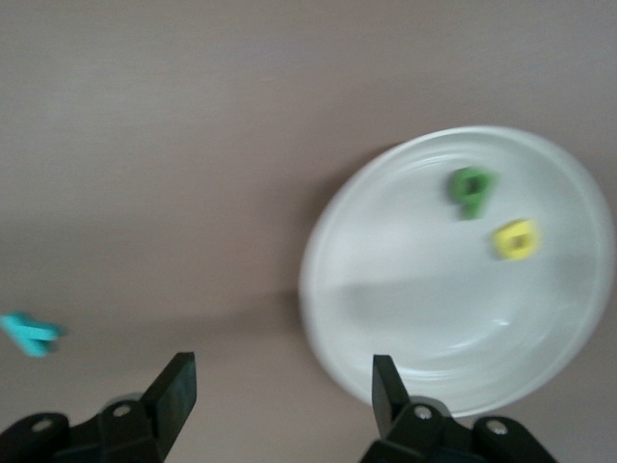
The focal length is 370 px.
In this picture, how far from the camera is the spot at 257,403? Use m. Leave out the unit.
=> 0.281
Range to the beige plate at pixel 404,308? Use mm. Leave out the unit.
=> 263
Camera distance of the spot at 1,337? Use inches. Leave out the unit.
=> 10.1
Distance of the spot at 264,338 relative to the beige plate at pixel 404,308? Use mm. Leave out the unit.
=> 102
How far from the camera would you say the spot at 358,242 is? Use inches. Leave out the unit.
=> 9.7
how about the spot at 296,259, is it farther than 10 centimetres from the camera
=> yes
